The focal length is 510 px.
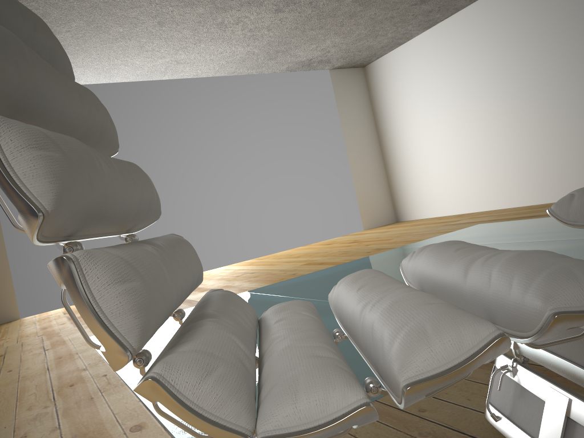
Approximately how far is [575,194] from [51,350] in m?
2.94

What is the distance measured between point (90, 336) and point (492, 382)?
2.82m

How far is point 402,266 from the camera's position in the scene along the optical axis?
1047mm

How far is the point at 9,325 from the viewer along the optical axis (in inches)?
192

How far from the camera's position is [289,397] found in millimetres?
517

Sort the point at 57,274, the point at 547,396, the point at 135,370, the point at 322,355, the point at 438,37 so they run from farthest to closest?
the point at 438,37
the point at 135,370
the point at 547,396
the point at 322,355
the point at 57,274

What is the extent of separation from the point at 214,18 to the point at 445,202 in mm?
3913

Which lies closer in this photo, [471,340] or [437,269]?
[471,340]

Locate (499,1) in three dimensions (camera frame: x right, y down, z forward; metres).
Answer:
(2.31, -2.26, 5.64)

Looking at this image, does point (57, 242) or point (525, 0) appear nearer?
point (57, 242)

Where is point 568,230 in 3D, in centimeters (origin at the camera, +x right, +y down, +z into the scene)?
(183, 18, 334)

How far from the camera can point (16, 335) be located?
4.02m

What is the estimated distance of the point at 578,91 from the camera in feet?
16.6

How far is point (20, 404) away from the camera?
1.95 metres

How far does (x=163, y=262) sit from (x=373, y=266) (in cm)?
308

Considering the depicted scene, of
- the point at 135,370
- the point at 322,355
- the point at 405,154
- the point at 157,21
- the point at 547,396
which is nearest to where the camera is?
the point at 322,355

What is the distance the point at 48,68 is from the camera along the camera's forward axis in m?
0.70

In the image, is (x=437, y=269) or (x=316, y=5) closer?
(x=437, y=269)

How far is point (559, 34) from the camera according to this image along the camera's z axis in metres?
5.13

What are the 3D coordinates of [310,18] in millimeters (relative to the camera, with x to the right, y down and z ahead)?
(195, -1951, 5322)

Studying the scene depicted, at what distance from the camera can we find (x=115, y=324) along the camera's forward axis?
494 mm

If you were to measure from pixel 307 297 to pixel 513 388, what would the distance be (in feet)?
6.67

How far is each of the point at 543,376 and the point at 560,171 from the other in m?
5.14
